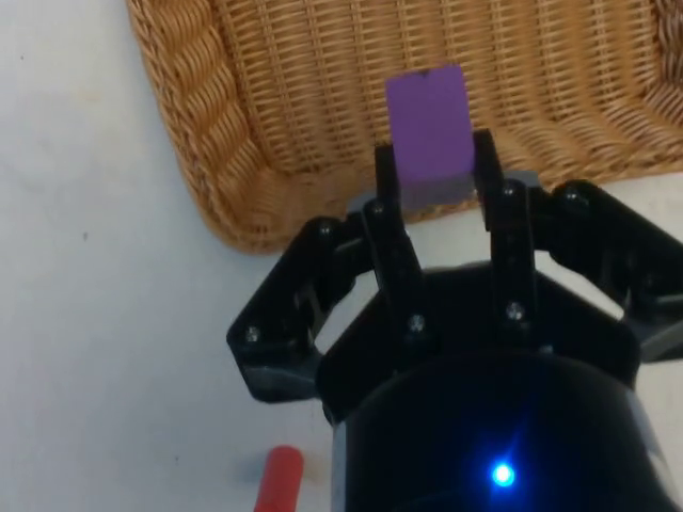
Query: Not the pixel distance, the real one: how far is the spot at pixel (164, 364) from the spot at pixel (474, 237)? A rough figure will do. Write numbers in words.
Result: Twenty-four centimetres
Query: Where in the image can you see the block?
Result: (430, 129)
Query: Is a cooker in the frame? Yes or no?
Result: No
Query: Tell me how far into the scene the spot at pixel (73, 364) sits, measured from the camera. A rough figure will do. Write numbers in words.
Result: Forty-eight centimetres
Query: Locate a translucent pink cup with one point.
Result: Not in the image
